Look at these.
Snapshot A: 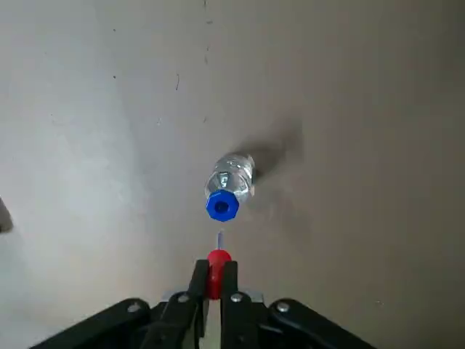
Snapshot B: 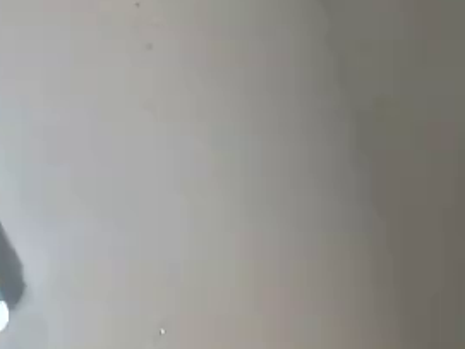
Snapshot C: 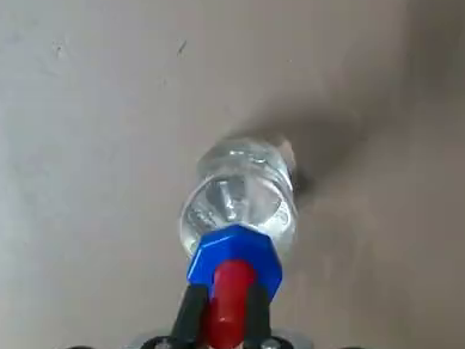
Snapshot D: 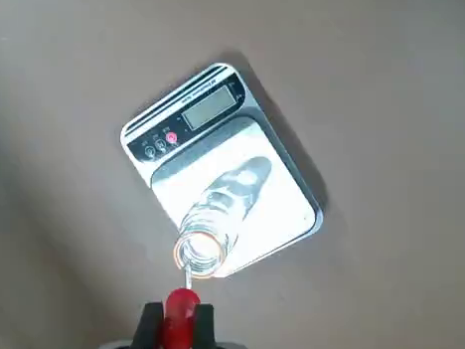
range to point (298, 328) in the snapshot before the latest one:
31.1 cm.
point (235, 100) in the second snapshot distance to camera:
45.5 cm.
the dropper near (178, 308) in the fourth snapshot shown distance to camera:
15.3 cm.
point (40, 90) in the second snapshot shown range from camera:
44.9 cm.
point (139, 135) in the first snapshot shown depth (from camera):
39.5 cm.
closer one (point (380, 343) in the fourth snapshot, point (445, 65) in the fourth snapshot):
Point (445, 65) in the fourth snapshot.
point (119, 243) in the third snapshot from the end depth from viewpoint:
48.5 cm.
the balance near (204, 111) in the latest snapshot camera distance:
39.4 cm.
